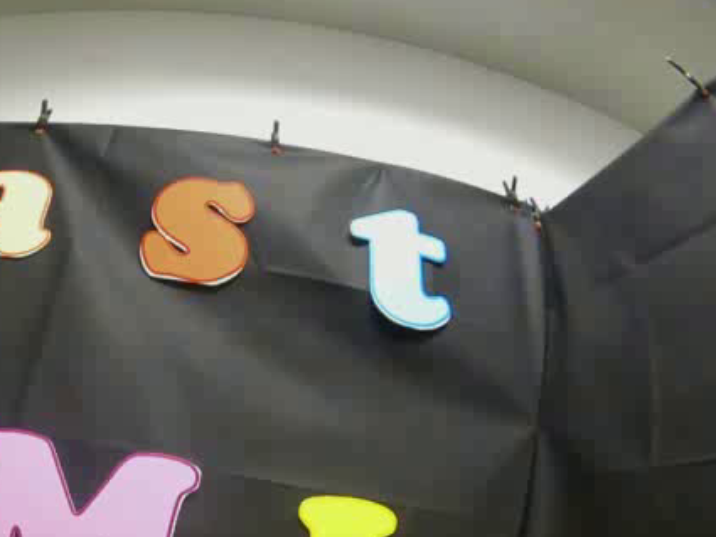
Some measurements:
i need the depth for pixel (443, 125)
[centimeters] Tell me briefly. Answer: It's roughly 138.1 cm from the lens.
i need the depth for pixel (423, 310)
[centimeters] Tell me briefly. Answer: It's roughly 95.2 cm from the lens.
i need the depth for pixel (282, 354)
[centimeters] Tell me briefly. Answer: It's roughly 84.6 cm from the lens.
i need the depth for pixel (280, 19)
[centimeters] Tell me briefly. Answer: It's roughly 151.1 cm from the lens.
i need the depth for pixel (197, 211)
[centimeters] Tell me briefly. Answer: It's roughly 92.2 cm from the lens.
